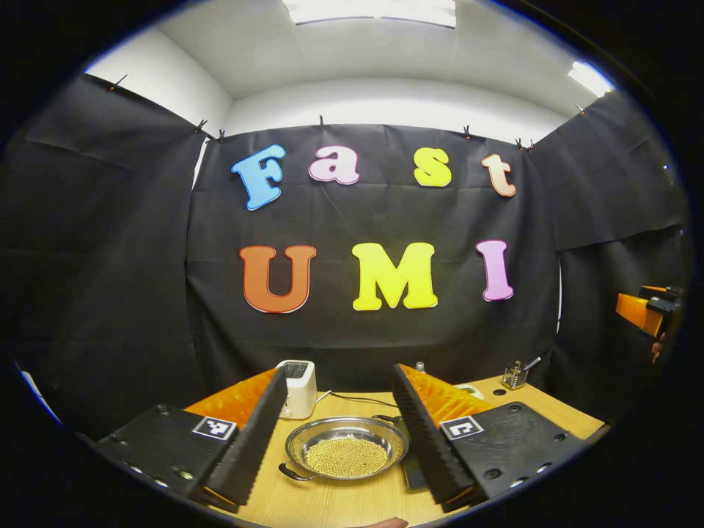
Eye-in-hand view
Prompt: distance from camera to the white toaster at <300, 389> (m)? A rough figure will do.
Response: 0.53 m

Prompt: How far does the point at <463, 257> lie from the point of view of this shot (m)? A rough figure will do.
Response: 1.00 m

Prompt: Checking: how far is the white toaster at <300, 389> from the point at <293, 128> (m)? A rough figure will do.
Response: 1.36 m

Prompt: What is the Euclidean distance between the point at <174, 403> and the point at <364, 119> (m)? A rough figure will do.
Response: 1.93 m

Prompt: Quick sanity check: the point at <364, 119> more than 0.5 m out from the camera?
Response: yes

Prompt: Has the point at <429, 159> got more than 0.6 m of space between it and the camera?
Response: yes

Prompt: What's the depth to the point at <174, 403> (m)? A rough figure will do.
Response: 0.60 m

